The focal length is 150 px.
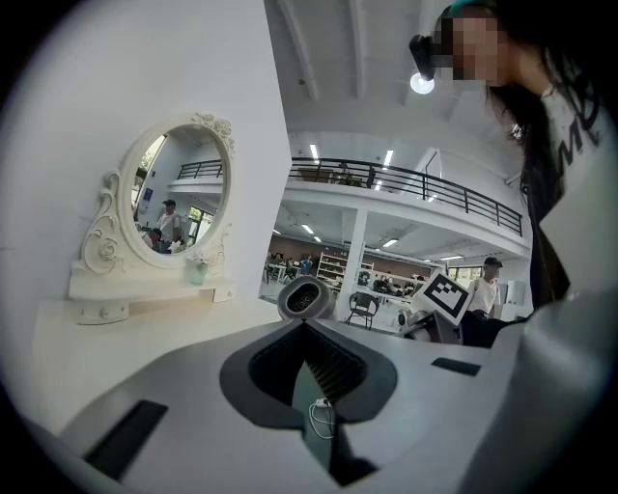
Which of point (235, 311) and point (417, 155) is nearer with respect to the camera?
point (235, 311)

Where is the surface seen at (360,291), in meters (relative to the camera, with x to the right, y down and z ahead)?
(1.056, 0.895, 2.724)

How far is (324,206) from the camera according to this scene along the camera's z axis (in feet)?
10.78

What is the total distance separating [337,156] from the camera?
455.6cm

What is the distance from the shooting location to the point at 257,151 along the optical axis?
0.82 m

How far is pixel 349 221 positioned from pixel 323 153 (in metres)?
2.78

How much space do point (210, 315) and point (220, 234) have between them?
417 mm

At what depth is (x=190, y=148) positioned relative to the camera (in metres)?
0.45

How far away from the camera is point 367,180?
3.31 metres

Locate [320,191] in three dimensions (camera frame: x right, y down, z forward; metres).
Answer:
(0.280, -1.228, 3.088)

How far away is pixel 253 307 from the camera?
713mm

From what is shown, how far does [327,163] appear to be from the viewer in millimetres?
3525

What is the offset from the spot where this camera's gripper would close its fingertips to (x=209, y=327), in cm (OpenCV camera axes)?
(-34.8, 22.7, 30.0)

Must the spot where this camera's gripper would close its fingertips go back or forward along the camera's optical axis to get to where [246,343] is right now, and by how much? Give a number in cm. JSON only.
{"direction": "back", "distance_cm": 4.1}

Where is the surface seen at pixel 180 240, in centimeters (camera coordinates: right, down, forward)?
(-56.3, -2.8, 52.3)

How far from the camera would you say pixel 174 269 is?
481 millimetres

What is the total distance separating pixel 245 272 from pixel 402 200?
3.21 meters

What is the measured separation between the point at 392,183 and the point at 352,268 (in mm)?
2490

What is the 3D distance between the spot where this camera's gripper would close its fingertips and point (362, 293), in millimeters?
2819

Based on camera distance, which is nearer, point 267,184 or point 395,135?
point 267,184

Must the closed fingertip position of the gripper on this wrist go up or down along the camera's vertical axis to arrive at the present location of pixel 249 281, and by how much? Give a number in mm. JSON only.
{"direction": "down", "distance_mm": 225}

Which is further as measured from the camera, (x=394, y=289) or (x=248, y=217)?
(x=394, y=289)

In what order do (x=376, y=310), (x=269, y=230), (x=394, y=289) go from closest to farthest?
(x=269, y=230)
(x=376, y=310)
(x=394, y=289)

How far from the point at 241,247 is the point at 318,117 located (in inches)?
169.24

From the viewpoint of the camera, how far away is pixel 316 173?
336.2cm

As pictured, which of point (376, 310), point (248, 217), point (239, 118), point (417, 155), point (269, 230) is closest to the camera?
point (239, 118)

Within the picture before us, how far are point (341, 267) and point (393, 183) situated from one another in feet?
11.61
